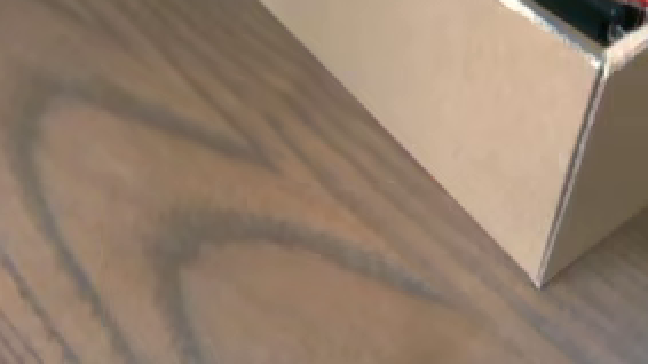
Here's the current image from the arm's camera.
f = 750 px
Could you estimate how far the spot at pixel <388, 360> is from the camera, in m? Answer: 0.222
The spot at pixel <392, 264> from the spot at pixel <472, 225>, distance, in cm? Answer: 3.1
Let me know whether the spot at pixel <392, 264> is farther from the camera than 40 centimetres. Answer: no
